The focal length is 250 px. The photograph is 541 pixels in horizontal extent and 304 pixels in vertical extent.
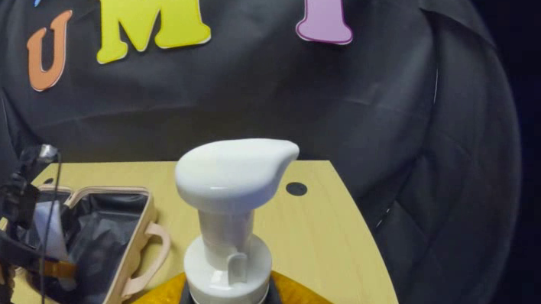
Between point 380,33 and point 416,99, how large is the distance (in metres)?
0.277

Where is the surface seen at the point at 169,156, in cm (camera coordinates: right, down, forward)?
(-32.0, 0.8, 75.6)

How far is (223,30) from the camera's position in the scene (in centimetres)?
59.3

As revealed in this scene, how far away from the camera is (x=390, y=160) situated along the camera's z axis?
0.848 meters

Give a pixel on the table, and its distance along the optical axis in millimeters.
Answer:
[328,250], 467 millimeters

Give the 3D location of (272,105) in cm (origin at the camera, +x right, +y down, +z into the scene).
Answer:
(0.9, -15.0, 70.8)

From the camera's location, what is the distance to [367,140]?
798mm

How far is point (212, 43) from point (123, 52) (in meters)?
0.262

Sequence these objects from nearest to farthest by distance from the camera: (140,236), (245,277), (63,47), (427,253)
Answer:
1. (245,277)
2. (140,236)
3. (63,47)
4. (427,253)

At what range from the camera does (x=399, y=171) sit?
0.880m

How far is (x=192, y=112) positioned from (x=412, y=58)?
73.1 centimetres

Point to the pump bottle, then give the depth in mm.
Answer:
(228,228), 83 mm

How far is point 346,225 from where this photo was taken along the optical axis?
1.773 feet

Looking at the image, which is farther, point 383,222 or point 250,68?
point 383,222

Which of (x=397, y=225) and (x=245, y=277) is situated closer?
(x=245, y=277)

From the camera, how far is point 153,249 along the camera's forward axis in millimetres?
425

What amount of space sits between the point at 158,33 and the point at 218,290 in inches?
27.80

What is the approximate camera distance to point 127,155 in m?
0.742

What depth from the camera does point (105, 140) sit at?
2.322ft
